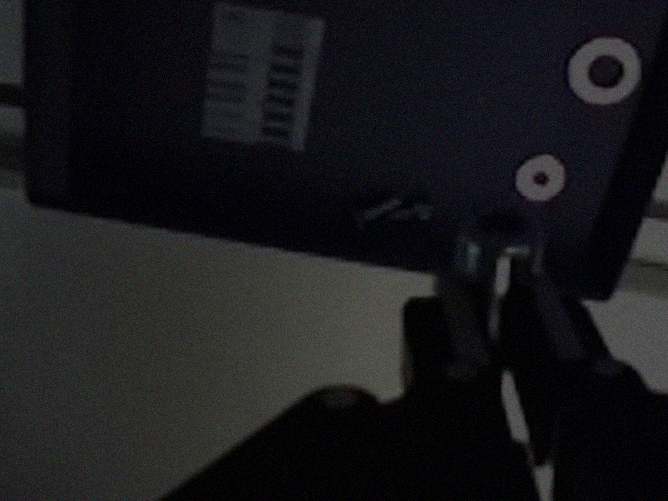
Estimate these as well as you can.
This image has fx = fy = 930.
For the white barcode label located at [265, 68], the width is 4 centimeters.
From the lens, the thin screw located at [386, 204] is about 33 centimeters away.
